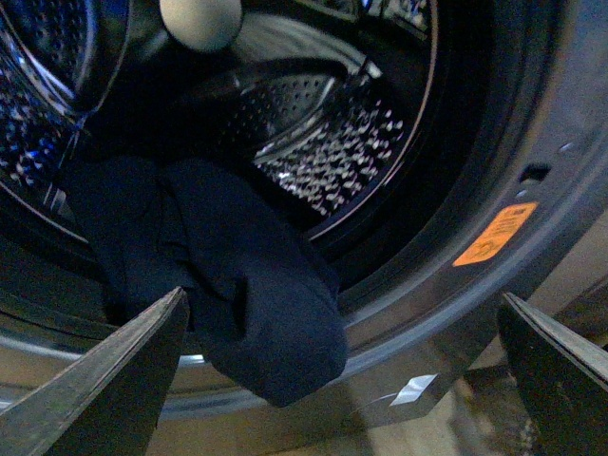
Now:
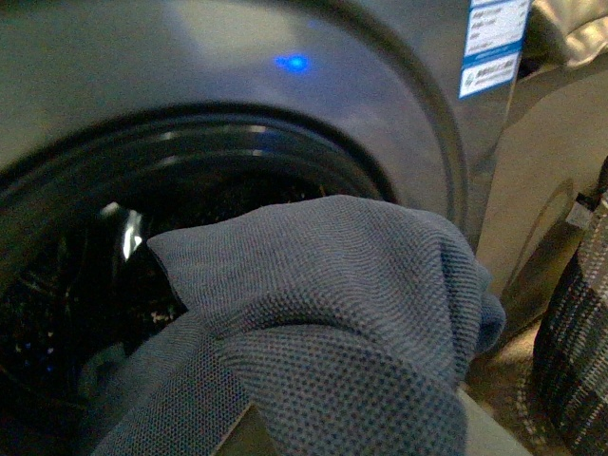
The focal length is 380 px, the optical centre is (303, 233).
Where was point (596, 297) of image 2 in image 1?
out of view
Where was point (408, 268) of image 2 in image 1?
moved
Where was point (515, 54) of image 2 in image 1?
out of view
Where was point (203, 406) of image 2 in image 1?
moved
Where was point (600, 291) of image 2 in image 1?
out of view
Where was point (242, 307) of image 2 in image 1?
moved
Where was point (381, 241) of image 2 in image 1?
moved
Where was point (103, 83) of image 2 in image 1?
out of view
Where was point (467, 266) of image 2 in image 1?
moved
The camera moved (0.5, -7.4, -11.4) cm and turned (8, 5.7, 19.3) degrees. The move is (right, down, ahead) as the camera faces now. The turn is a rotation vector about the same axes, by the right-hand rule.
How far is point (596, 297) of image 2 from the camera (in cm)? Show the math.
Same point in image 1: out of view, so can't triangulate
Depth ≈ 51.1 cm
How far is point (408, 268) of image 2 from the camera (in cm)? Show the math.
Same point in image 1: it moved, so can't triangulate
Depth ≈ 7.2 cm
